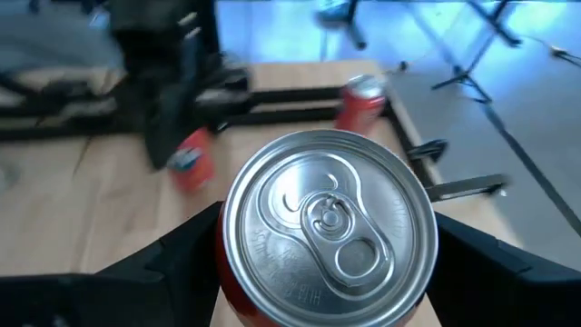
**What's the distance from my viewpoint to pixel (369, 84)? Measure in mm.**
435 mm

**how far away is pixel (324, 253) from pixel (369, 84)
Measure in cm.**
40 cm

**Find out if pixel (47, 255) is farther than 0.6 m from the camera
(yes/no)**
no

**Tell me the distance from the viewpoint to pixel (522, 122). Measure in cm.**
185 cm

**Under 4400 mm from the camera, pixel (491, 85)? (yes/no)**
yes

